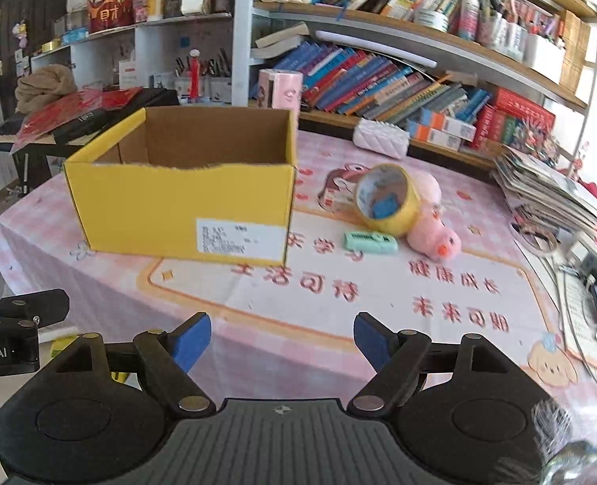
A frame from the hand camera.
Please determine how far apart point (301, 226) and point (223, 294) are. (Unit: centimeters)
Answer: about 15 cm
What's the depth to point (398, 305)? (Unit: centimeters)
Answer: about 29 cm
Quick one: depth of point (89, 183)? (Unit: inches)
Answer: about 9 in
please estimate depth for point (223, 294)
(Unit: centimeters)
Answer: about 28 cm
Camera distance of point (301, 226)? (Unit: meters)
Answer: about 0.38 m
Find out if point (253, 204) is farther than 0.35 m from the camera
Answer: no
